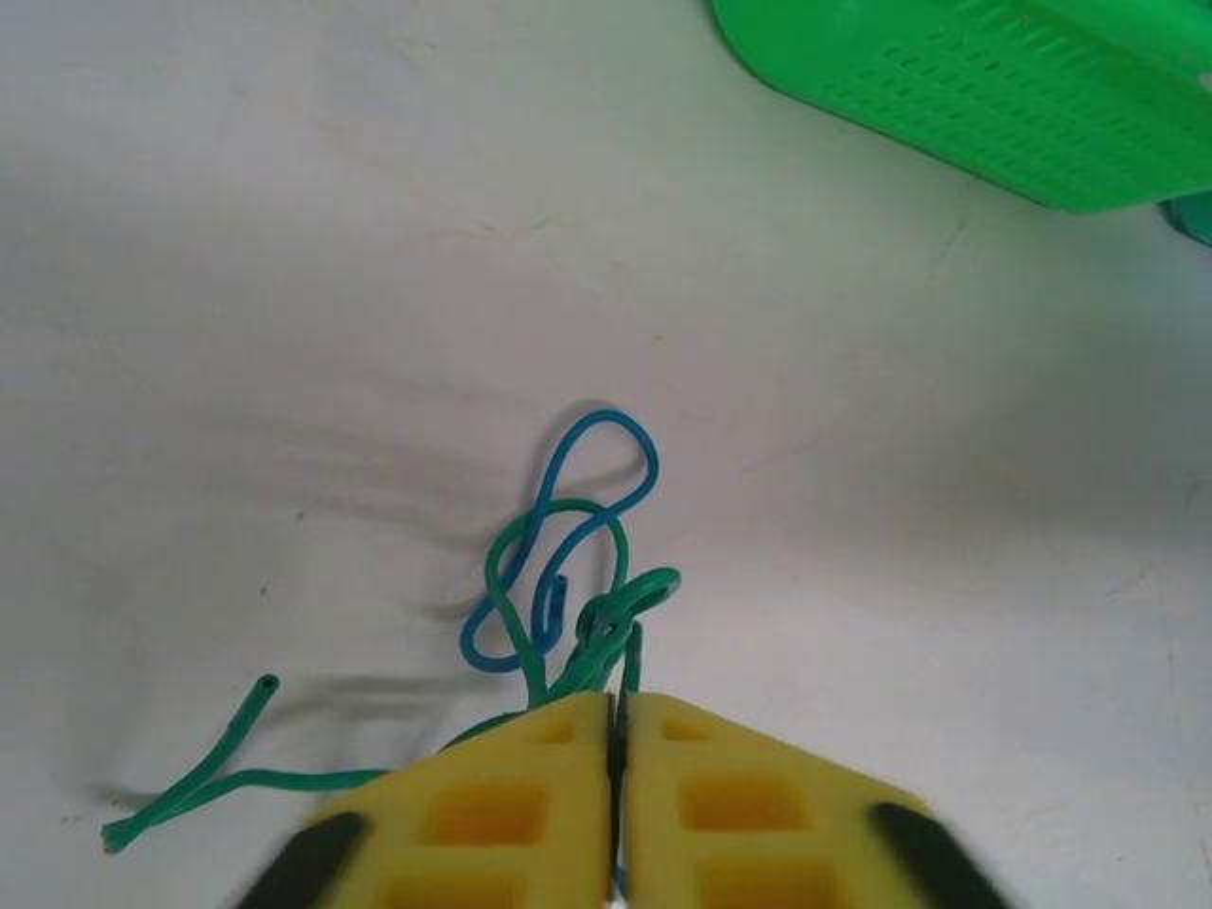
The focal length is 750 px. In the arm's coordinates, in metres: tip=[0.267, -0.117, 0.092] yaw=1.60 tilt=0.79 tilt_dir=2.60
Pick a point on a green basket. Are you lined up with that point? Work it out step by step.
Green basket: pixel (1074, 103)
Spot straight below the gripper: (444, 677)
Gap right in the image: about 0.154 m
Gap up in the image: about 0.151 m
Image right, in the arm's axes = (cos(yaw), sin(yaw)) = (cos(1.60), sin(1.60)) = (-0.029, 1.000)
Image up, in the arm's axes = (-sin(yaw), cos(yaw)) = (-1.000, -0.029)
Move = gap right * image right + gap up * image up = 0.154 * (-0.029, 1.000) + 0.151 * (-1.000, -0.029) = (-0.155, 0.150) m
New position = tip + move = (0.267, -0.117) + (-0.155, 0.150) = (0.112, 0.033) m
Length of the move = sqrt((-0.155)^2 + 0.150^2) = 0.216 m
Lined up (within 0.02 m)? 0.216 >= 0.02, so no
